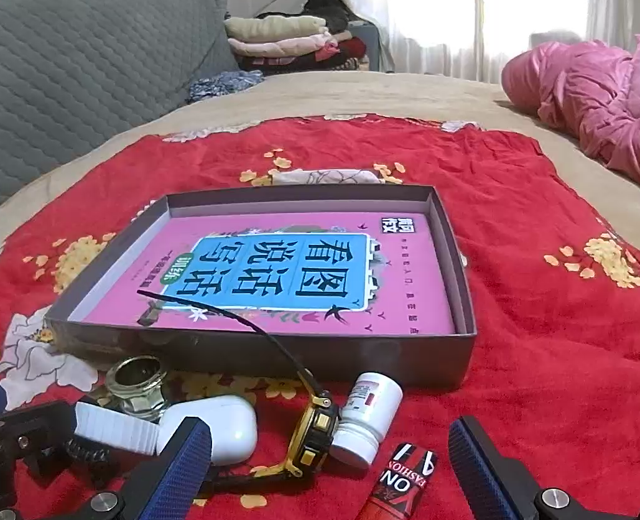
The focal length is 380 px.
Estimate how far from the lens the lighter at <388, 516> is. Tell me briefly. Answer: Depth: 136 mm.
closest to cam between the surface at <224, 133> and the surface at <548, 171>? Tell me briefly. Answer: Going with the surface at <548, 171>.
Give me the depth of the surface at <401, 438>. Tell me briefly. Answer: Its depth is about 186 mm.
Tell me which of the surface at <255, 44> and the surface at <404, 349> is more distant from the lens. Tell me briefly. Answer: The farther one is the surface at <255, 44>.
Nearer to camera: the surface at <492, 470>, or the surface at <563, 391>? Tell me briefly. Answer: The surface at <492, 470> is closer.
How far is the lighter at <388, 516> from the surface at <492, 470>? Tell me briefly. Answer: Close to 85 mm.
